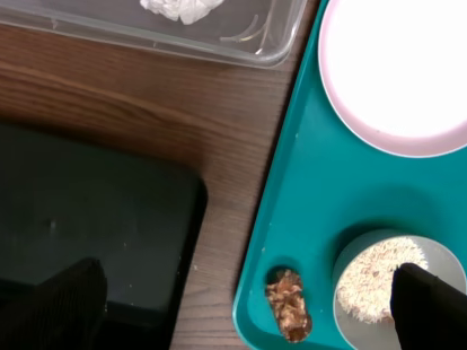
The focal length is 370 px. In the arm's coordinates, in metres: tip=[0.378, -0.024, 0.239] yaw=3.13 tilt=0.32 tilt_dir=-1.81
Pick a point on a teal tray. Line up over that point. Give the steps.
Teal tray: pixel (466, 198)
Spot straight below the gripper: (228, 147)
Error right in the image: about 0.233 m
Error up in the image: about -0.048 m
Image right, in the arm's axes = (cos(yaw), sin(yaw)) = (cos(3.13), sin(3.13)) = (-1.000, 0.012)
Image up, in the arm's axes = (-sin(yaw), cos(yaw)) = (-0.012, -1.000)
Move = error right * image right + error up * image up = 0.233 * (-1.000, 0.012) + (-0.048) * (-0.012, -1.000) = (-0.232, 0.051) m
Target = tip + move = (0.378, -0.024) + (-0.232, 0.051) = (0.146, 0.027) m
Length of the move = sqrt((-0.232)^2 + 0.051^2) = 0.238 m
Lined up before the move (within 0.02 m)? 0.238 >= 0.02, so no
